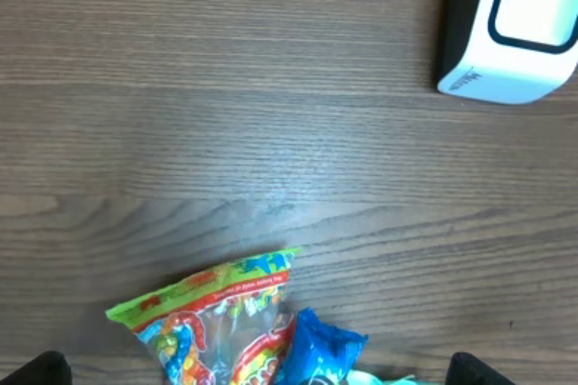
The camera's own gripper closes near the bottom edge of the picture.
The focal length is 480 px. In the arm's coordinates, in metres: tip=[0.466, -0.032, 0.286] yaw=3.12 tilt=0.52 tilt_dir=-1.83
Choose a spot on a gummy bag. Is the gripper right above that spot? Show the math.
Gummy bag: at (213, 325)
Going straight down, the gripper lands at: (201, 272)
Error right in the image ≈ 0.009 m
Error up in the image ≈ -0.034 m
Image right, in the arm's axes = (cos(yaw), sin(yaw)) = (cos(3.12), sin(3.12)) = (-1.000, 0.022)
Image up, in the arm's axes = (-sin(yaw), cos(yaw)) = (-0.022, -1.000)
Move = error right × image right + error up × image up = 0.009 × (-1.000, 0.022) + (-0.034) × (-0.022, -1.000) = (-0.008, 0.034) m
New position = tip + move = (0.466, -0.032) + (-0.008, 0.034) = (0.458, 0.002) m
Distance to move = √((-0.008)² + 0.034²) = 0.035 m
Lined up (within 0.02 m)? 0.035 ≥ 0.02, so no
